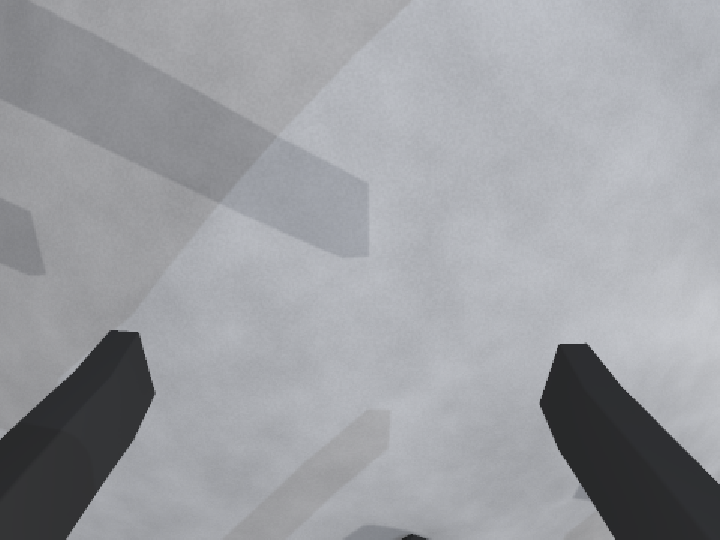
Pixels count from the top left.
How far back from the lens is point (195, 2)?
Around 9.8 centimetres.
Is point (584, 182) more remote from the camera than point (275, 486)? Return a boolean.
false
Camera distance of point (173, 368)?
About 14.4 centimetres.
